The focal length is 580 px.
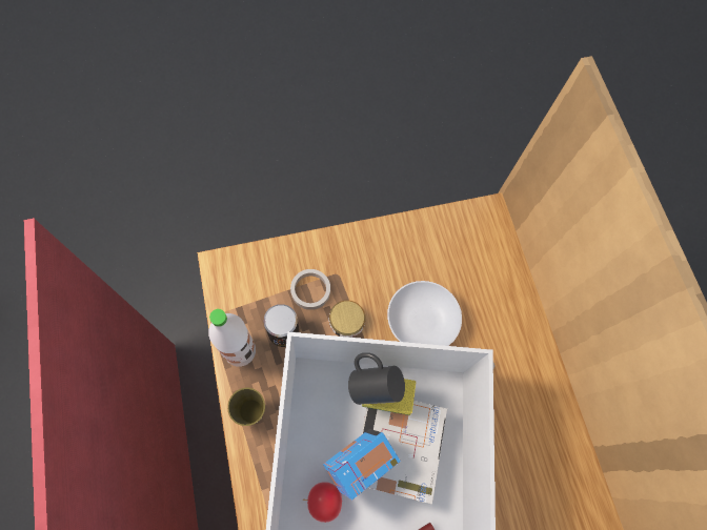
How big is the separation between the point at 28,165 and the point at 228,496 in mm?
1646

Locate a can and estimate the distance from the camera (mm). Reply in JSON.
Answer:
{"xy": [347, 319], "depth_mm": 1335}

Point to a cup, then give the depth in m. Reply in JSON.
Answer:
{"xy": [246, 406], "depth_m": 1.285}

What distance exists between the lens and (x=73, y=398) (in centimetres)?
112.1

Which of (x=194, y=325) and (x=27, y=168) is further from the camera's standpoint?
(x=27, y=168)

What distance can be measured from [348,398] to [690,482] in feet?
2.13

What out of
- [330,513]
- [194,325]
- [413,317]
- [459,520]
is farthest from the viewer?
[194,325]

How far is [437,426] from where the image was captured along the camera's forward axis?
123.7 cm

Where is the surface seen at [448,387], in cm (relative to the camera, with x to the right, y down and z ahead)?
(21.5, 27.8, 132.6)

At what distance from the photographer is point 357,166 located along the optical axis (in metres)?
2.50

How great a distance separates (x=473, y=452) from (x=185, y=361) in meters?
1.33

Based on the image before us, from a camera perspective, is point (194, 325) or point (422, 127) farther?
point (422, 127)

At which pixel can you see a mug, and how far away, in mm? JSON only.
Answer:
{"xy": [376, 383], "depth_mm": 1129}

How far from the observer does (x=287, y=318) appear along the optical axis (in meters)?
1.25

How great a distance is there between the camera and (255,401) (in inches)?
50.78

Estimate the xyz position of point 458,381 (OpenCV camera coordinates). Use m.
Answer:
(0.237, 0.265, 1.332)

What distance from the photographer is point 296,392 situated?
1.30 meters

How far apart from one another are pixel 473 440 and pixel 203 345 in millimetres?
1301

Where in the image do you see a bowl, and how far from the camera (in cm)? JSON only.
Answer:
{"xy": [424, 314], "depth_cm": 138.1}

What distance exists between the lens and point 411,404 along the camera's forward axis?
1.21 metres

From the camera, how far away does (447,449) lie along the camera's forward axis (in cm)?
127.8
